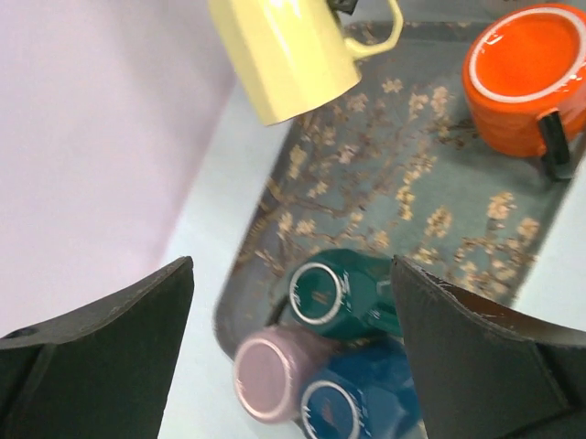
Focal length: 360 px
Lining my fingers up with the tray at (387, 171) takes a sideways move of 10 cm right.
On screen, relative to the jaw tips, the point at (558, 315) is lower.
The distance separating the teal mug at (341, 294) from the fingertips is 13 cm.
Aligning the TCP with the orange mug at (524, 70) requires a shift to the right.
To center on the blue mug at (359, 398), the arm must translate right.
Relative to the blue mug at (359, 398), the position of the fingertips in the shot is higher.
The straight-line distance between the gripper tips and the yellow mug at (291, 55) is 13 cm.
